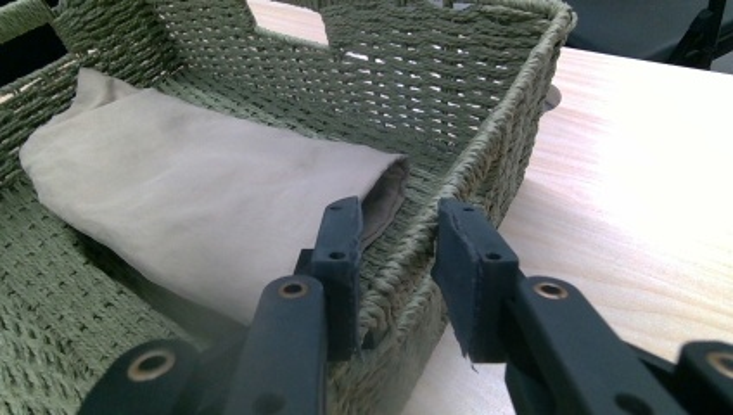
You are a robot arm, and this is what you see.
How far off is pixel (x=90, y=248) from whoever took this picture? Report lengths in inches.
About 10.3 in
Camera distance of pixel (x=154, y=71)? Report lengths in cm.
About 36.6 cm
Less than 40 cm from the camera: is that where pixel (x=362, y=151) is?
Yes
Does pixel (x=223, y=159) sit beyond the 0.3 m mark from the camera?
No
